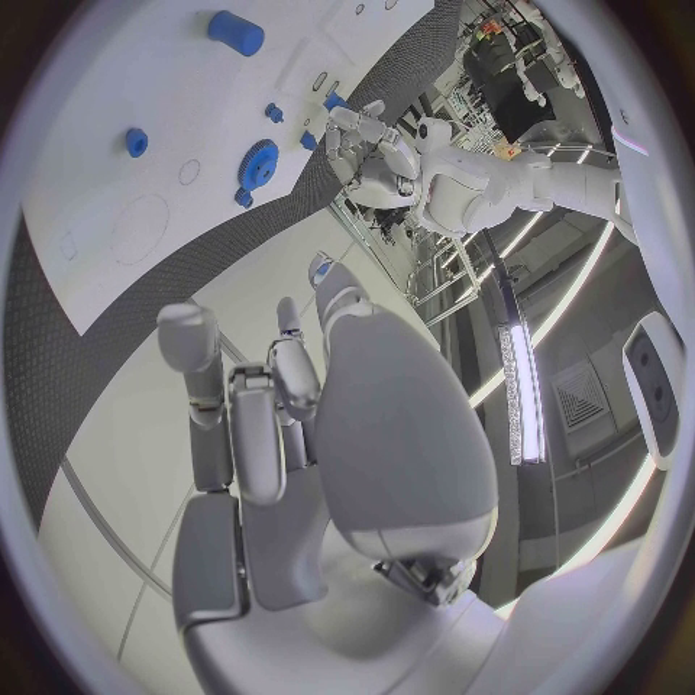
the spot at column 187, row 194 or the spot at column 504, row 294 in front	The spot at column 187, row 194.
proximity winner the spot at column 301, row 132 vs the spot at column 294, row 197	The spot at column 301, row 132.
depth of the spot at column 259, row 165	19.3 cm.
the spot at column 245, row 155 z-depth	17.6 cm.
